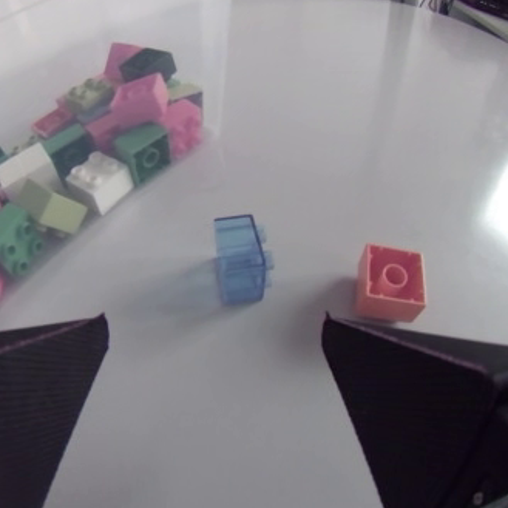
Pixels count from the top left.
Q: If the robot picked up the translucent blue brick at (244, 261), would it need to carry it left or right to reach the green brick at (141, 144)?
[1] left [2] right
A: 1
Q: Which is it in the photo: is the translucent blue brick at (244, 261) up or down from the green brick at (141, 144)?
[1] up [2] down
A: 2
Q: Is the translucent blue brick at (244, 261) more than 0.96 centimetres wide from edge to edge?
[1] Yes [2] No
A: 1
